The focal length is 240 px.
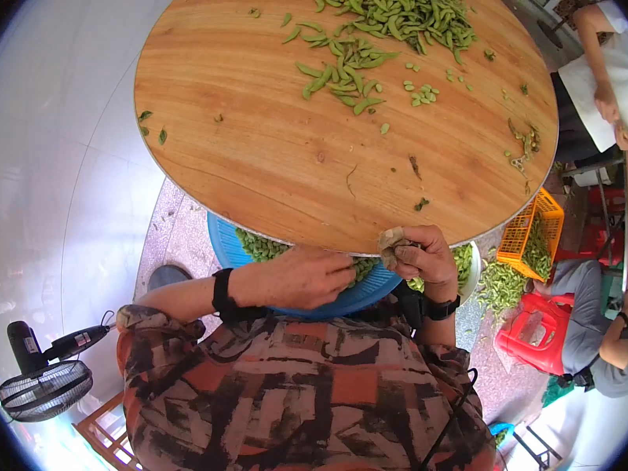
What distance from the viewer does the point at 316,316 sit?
0.362m

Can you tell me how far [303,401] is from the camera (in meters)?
0.208

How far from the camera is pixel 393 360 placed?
26.4 cm

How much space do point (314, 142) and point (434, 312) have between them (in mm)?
331

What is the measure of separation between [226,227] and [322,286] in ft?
0.861

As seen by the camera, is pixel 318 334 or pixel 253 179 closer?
pixel 318 334

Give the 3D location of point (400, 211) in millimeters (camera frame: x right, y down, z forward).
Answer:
(129, -36, 345)

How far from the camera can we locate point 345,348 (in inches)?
11.37

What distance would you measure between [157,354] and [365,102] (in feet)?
1.520

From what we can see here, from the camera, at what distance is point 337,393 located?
219mm

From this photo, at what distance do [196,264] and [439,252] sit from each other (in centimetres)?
115.5

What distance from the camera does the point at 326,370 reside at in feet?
0.838

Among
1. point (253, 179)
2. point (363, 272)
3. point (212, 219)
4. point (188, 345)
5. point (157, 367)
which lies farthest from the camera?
point (363, 272)

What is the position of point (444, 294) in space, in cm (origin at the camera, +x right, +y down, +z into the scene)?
(19.8, 9.2, 32.2)

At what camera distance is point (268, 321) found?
33.6 centimetres

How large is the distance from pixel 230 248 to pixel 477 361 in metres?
1.527

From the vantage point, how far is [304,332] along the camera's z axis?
30.4cm

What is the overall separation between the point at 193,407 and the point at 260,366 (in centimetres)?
9.9

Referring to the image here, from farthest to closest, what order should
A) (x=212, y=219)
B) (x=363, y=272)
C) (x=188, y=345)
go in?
(x=363, y=272), (x=212, y=219), (x=188, y=345)

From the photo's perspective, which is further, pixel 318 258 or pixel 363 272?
pixel 363 272

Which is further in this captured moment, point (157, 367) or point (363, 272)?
point (363, 272)

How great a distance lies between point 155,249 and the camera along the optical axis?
117.3 centimetres

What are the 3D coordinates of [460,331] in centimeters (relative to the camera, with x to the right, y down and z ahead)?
(79.5, 53.6, 106.5)
